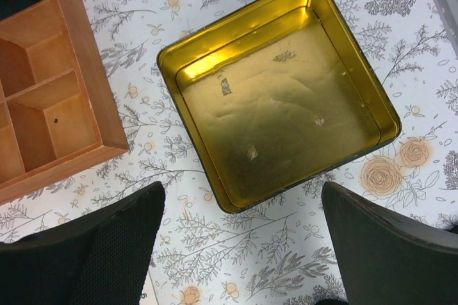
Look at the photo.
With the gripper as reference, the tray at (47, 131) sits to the left.
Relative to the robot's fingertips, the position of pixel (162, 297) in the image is lower.
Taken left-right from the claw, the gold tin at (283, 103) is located 1.6 inches right.
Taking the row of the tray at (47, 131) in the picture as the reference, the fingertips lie below it.
